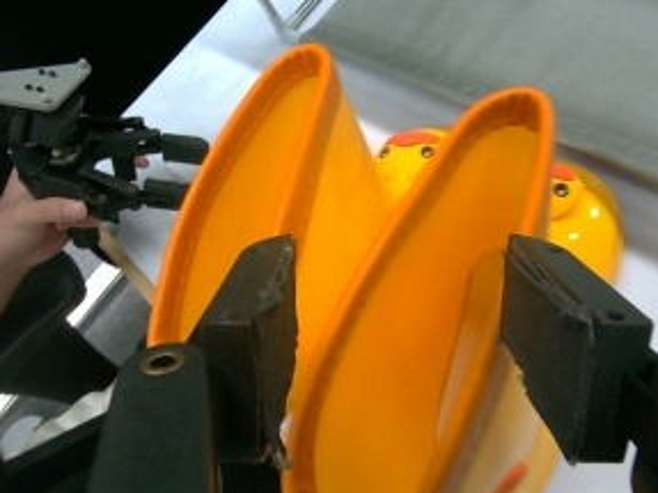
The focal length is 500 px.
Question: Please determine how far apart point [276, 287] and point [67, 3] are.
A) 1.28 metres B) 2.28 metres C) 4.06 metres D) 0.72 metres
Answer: A

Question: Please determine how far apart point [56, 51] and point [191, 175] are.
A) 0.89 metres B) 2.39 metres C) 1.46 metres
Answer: A

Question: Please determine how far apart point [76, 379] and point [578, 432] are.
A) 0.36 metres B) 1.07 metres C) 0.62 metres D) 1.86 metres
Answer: C

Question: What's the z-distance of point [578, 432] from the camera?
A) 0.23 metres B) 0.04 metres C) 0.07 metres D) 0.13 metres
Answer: C

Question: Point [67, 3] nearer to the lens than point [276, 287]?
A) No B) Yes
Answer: A

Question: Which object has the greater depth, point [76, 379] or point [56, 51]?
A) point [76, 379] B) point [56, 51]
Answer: B

